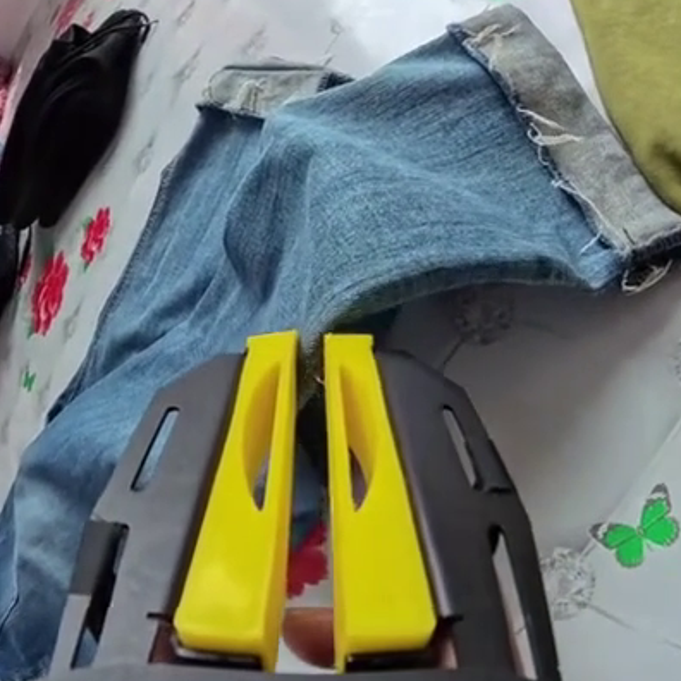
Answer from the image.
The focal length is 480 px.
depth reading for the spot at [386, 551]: 0.070 m.
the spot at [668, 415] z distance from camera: 0.181 m.
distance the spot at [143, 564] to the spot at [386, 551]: 0.037 m.
